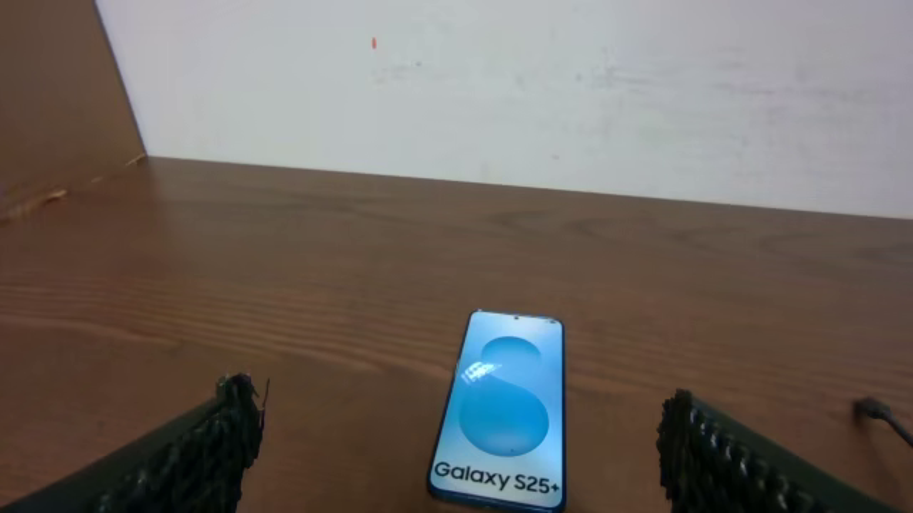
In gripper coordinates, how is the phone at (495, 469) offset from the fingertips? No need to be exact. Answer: right 20 millimetres, down 143 millimetres, forward 105 millimetres
